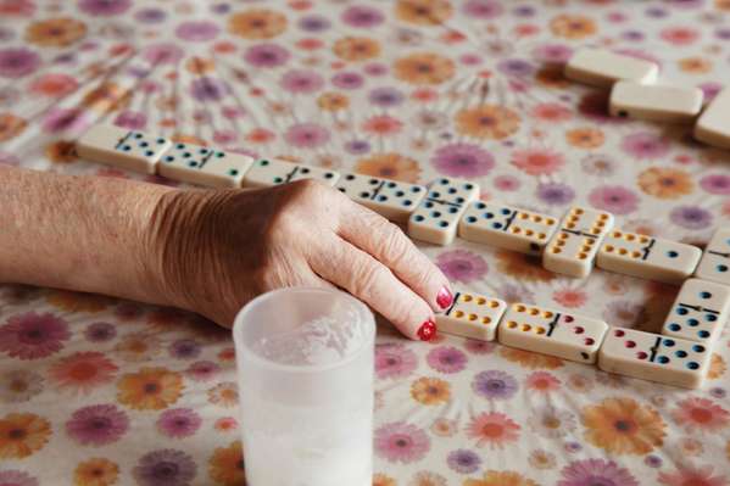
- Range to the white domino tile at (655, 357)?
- 73.2 centimeters
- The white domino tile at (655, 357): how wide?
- 2.0 centimeters
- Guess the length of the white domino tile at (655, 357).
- 4.8 centimeters
